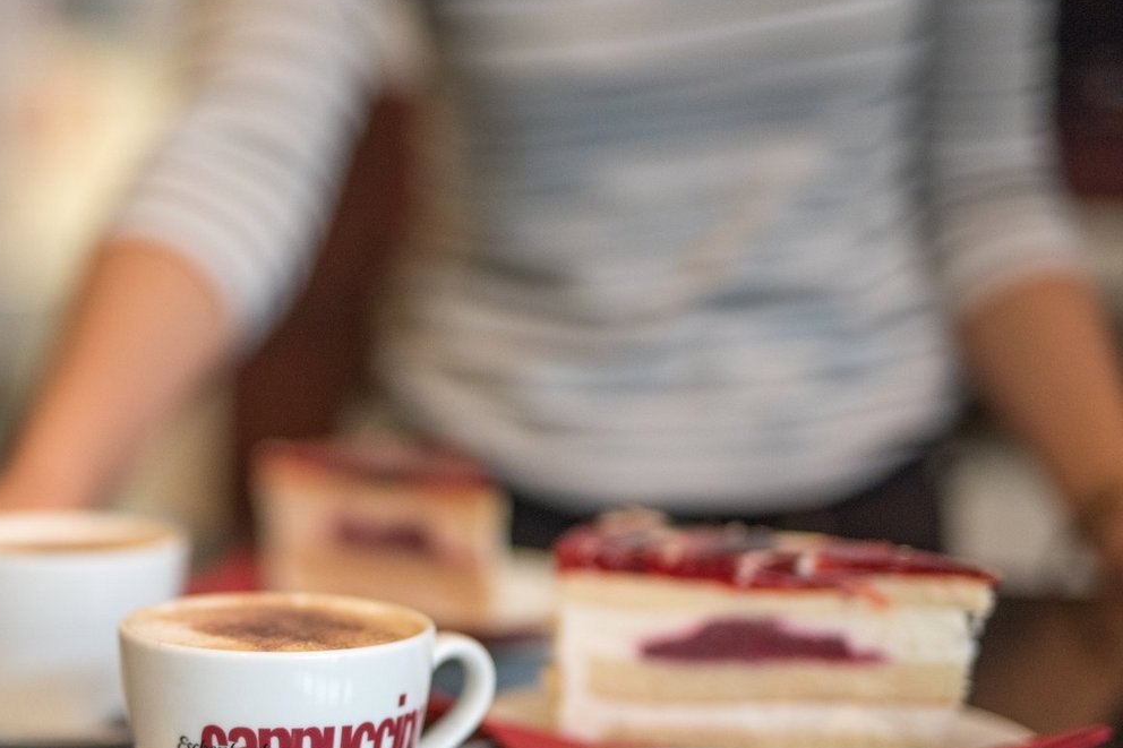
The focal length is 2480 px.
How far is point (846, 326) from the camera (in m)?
1.31
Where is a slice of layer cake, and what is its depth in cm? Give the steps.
Pixel: (763, 642)
Edge pixels: (557, 628), (974, 653)
Span in the image = sqrt((974 - 557)^2 + (653 - 628)^2) = 418 px
Physical span ≈ 14.7 cm
Depth = focal length * physical span / span in the image = 2480 * 14.7 / 418 = 87.2 cm
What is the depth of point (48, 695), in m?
0.90
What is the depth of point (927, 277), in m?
1.36
